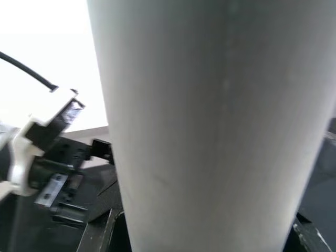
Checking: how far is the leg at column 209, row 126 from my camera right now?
4.5 cm

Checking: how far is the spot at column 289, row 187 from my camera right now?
5.6 cm

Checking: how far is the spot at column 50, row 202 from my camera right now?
19.1 cm

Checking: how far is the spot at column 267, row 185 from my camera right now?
5.3 cm

